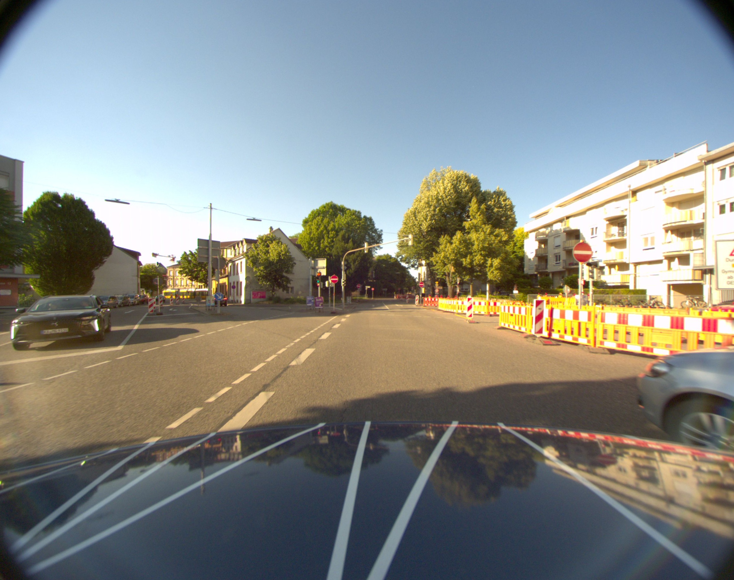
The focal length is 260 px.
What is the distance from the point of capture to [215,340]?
914 cm

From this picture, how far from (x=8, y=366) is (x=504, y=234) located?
3305cm

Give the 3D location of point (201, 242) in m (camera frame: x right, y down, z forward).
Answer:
(-14.25, -4.32, 21.98)

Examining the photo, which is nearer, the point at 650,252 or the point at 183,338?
the point at 183,338

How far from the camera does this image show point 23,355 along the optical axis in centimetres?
768

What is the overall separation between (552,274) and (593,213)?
33.9 ft

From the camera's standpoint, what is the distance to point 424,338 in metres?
9.10

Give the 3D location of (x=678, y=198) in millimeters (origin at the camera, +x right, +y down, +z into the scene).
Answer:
(28455, -8645, 23624)

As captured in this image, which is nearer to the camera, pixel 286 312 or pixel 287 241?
pixel 286 312

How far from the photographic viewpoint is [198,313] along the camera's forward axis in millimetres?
21000

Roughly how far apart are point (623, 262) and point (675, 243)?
7.16 m

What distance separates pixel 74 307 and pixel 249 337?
7374 mm

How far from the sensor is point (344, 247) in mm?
42918

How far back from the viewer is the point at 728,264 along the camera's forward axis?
26.7ft

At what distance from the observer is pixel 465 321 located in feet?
47.9

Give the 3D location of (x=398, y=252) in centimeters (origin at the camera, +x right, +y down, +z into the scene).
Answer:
(561, -770, 4875)

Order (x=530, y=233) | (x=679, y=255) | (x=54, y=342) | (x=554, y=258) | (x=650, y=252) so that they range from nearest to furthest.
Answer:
(x=54, y=342)
(x=679, y=255)
(x=650, y=252)
(x=554, y=258)
(x=530, y=233)

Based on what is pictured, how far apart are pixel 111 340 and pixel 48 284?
44.0 meters

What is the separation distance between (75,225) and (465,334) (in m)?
54.1

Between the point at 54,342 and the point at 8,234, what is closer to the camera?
the point at 54,342

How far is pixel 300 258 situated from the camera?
140 feet

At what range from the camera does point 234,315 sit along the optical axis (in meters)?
18.4

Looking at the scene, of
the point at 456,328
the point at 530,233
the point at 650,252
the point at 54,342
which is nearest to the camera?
the point at 54,342
